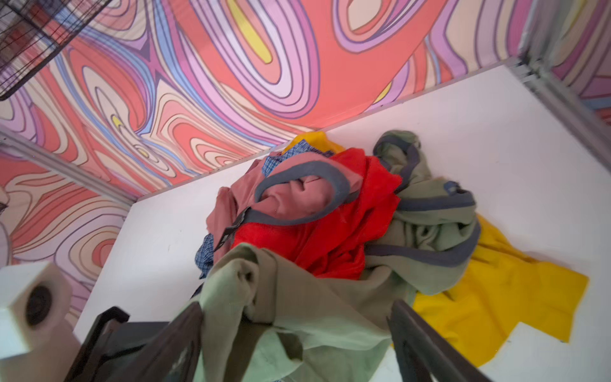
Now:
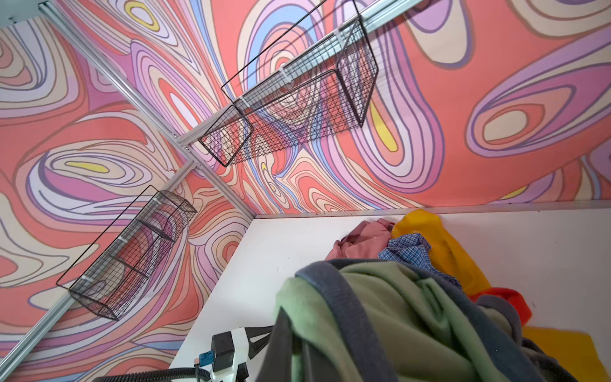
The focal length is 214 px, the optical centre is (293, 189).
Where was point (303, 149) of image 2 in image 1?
[161, 81]
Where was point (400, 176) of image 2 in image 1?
[283, 96]
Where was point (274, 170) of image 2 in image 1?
[134, 124]
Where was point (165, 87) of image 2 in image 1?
out of view
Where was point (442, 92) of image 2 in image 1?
out of view
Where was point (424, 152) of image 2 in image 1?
[300, 58]
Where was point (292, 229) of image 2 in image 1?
[182, 197]
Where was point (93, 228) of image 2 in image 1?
out of view
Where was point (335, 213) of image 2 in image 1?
[229, 165]
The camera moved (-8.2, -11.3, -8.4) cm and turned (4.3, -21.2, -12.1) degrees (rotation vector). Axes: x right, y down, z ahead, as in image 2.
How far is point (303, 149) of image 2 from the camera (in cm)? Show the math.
Same point in image 1: (161, 81)
Lens distortion: small, but non-square pixels can throw off triangulation
Estimated depth: about 65.2 cm
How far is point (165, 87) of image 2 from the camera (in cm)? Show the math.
Same point in image 1: out of view, so can't triangulate
Estimated depth: about 71.6 cm
